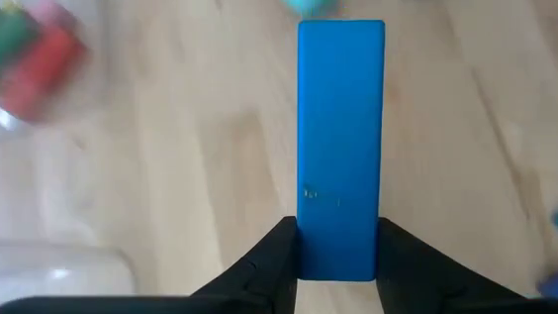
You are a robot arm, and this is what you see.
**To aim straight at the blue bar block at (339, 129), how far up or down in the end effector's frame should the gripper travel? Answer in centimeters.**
up: 3.8

